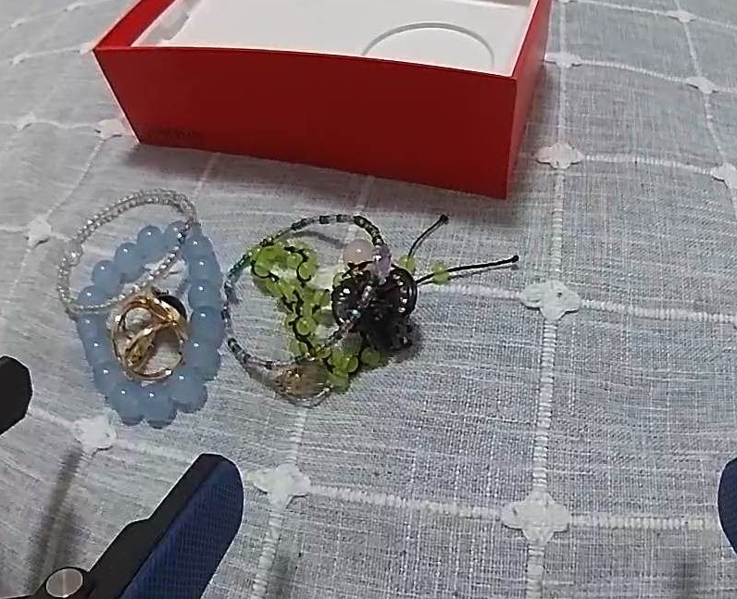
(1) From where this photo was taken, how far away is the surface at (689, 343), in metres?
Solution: 0.165 metres
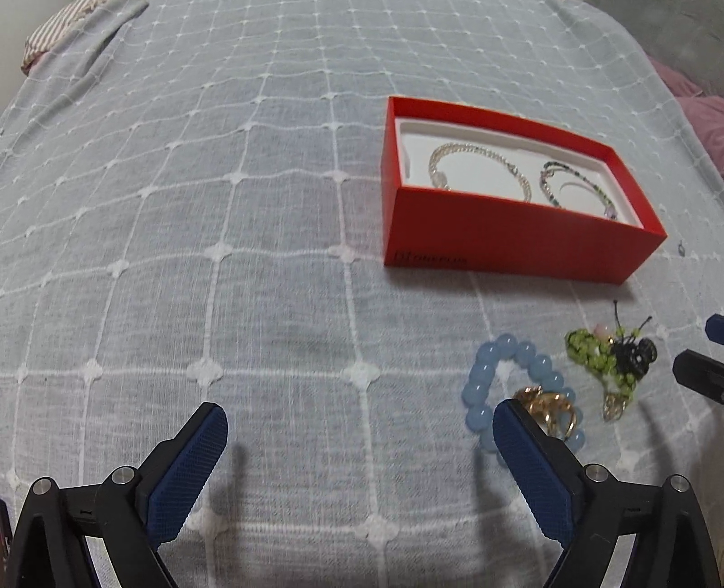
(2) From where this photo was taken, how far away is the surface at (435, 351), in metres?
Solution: 0.151 metres
